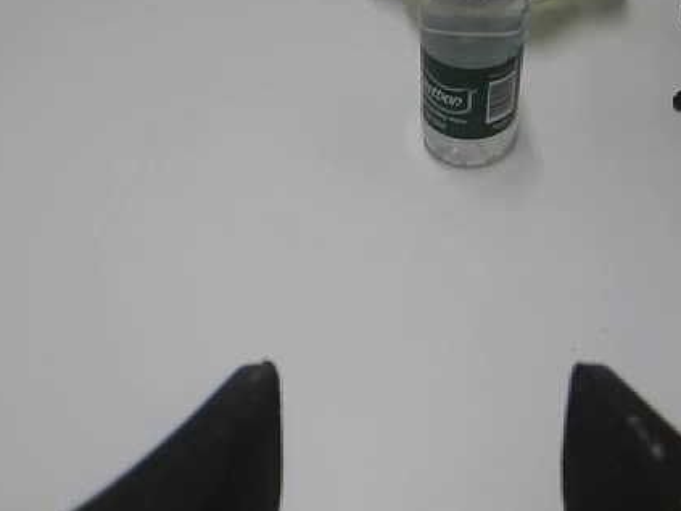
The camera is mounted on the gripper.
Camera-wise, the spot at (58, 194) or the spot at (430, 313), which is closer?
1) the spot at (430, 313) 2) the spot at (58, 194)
1) the spot at (430, 313)

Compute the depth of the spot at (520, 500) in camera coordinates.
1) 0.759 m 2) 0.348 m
2) 0.348 m

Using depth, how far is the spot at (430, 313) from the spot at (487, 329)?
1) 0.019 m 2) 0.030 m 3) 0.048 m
2) 0.030 m

